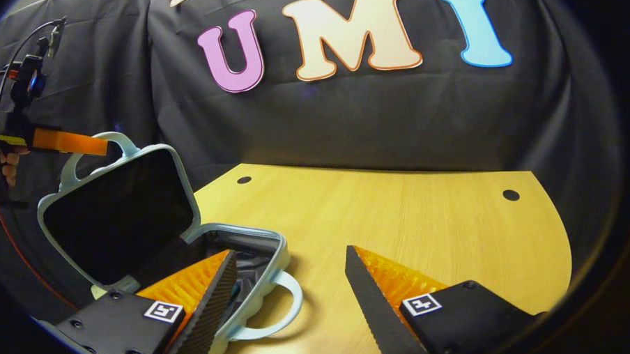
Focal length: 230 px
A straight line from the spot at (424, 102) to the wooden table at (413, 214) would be 35.3cm long.
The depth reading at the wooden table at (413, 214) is 49.7cm.
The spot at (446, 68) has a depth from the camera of 48.1cm.
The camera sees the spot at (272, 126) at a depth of 75.6cm.
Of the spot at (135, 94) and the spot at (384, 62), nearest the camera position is the spot at (384, 62).
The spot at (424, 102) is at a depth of 55.8cm.
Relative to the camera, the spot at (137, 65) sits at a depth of 67.9cm.
